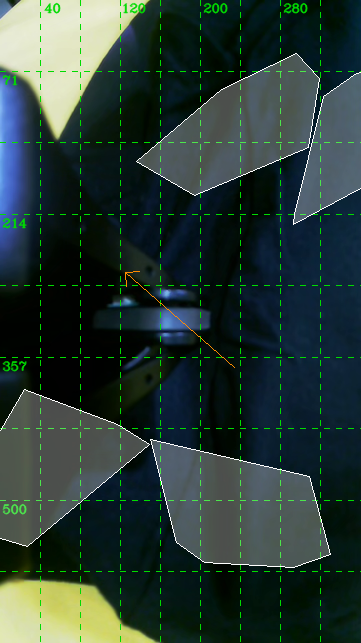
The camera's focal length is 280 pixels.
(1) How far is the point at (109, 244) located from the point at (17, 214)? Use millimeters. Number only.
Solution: 32
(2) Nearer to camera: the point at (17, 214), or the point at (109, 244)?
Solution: point at (17, 214)
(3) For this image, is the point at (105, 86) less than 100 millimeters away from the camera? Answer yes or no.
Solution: No
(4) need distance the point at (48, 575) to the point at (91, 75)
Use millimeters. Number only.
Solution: 249
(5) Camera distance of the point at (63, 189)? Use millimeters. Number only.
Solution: 52
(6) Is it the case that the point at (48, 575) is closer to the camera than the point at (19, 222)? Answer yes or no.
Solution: No
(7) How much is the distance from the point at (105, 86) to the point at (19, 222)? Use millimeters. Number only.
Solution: 166
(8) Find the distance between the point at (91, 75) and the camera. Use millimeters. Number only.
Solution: 152
